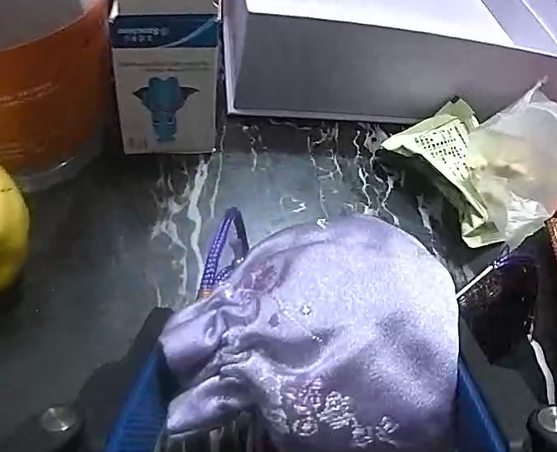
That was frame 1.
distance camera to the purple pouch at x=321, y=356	9.1 cm
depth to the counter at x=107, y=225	19.4 cm
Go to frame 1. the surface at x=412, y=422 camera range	8.9 cm
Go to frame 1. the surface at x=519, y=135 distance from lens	20.1 cm
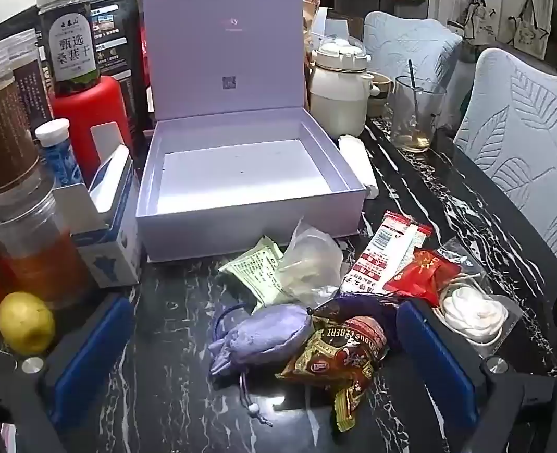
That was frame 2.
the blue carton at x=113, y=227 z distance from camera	23.6 cm
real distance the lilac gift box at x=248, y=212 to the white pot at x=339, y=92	26.2 cm
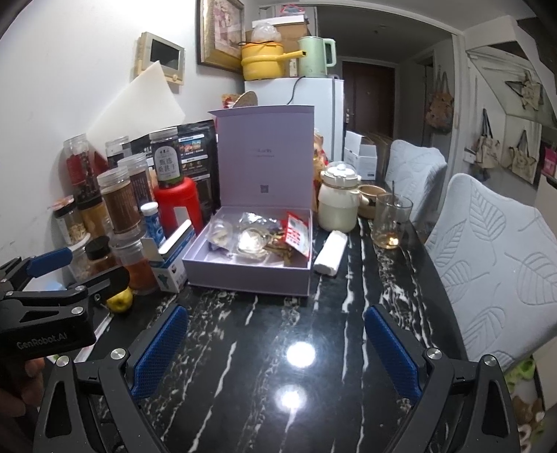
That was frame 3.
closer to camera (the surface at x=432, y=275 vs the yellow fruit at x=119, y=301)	the yellow fruit at x=119, y=301
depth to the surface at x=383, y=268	41.8 cm
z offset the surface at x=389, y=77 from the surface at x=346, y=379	264.7 cm
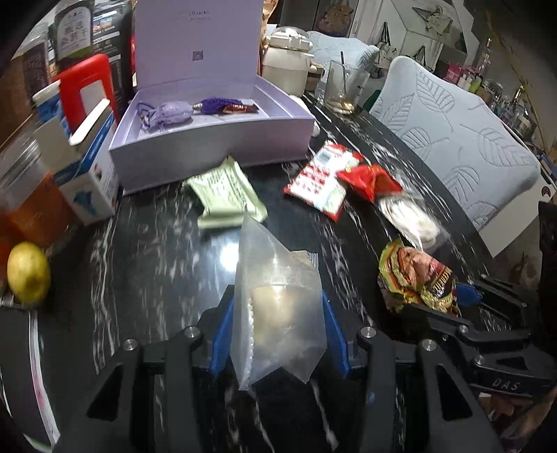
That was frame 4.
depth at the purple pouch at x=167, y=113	24.2 cm
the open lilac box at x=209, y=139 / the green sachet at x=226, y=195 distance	6.0 cm
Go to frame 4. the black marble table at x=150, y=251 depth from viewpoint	15.4 cm
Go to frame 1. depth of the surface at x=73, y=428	7.5 cm
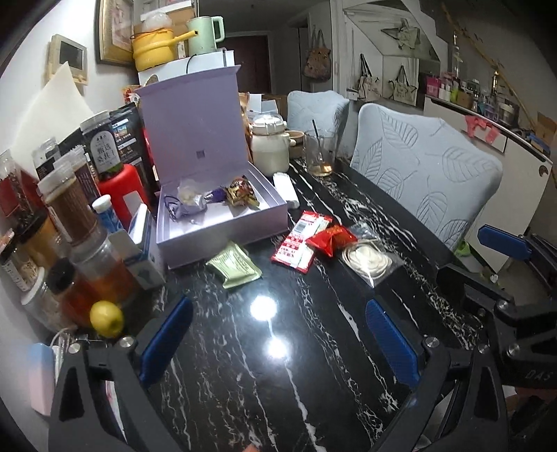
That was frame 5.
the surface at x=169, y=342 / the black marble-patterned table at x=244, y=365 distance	16.7 cm
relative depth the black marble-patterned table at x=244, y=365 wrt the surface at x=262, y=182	-22.9 cm
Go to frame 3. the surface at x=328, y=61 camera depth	93.7 cm
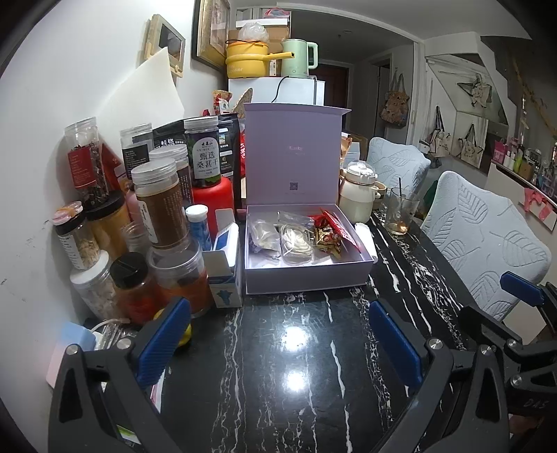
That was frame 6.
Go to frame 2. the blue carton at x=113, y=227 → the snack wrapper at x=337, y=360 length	19.7 cm
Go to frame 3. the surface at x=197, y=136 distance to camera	49.8 cm
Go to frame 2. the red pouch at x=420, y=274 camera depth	25.3 cm
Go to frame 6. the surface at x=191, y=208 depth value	29.4 cm
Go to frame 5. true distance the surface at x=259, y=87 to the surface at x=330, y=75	205.3 cm
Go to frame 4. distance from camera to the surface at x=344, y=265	17.4 cm
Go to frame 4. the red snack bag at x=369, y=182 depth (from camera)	20.2 cm
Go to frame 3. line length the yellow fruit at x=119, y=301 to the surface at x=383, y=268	50.0 cm
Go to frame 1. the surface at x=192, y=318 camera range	10.3 cm
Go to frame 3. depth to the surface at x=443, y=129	160.9 cm
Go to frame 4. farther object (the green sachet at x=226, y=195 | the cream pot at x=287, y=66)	the cream pot
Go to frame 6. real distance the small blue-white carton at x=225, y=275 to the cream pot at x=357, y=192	37.1 cm
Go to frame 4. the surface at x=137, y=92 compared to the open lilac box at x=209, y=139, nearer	the open lilac box at x=209, y=139
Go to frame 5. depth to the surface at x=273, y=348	22.6 cm
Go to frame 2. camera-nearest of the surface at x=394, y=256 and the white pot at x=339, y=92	the surface at x=394, y=256
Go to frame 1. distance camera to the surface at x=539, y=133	20.1 cm
